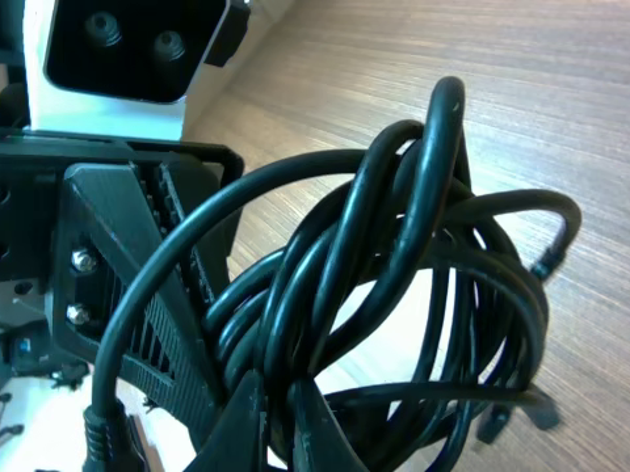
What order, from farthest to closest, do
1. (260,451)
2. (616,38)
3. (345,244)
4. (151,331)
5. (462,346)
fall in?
(616,38) > (462,346) > (151,331) > (345,244) > (260,451)

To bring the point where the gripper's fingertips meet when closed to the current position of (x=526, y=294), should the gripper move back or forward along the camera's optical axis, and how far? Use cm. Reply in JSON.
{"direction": "forward", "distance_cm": 3.6}

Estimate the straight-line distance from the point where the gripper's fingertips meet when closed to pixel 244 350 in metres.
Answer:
0.013

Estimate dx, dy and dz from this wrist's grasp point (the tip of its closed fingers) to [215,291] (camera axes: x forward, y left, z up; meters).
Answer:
(0.018, 0.019, 0.020)

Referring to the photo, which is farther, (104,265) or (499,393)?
(499,393)

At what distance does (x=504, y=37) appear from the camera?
505 millimetres

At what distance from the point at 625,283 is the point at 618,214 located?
6.0cm

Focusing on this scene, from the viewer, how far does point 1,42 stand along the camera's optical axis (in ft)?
0.550

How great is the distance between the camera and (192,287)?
0.370 feet

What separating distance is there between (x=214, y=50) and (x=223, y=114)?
0.697m

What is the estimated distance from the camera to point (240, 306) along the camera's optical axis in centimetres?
10.6

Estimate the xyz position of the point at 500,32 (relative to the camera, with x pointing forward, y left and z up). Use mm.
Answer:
(511, -215, 238)

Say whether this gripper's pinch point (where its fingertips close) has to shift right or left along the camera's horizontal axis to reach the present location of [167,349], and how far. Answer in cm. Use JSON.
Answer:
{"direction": "left", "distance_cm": 3.0}

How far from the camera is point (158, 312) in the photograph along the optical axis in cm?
10.6

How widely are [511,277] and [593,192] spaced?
1.033 ft

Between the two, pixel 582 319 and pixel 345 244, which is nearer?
pixel 345 244

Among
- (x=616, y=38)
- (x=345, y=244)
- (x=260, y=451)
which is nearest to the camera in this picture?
(x=260, y=451)

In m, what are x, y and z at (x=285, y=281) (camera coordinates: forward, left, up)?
(0.096, 0.007, -0.010)

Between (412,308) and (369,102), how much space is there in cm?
30.0

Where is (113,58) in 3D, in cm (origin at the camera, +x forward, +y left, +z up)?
(11.1, 5.5, 4.9)

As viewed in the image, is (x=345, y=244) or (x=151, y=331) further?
(x=151, y=331)

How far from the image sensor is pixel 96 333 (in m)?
0.130

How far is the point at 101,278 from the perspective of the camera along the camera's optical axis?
0.414 ft

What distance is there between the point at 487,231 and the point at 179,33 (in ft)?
0.330

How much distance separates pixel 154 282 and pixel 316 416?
0.052 m

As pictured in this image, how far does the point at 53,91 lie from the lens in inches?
4.65

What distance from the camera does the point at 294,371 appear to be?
9.6 centimetres
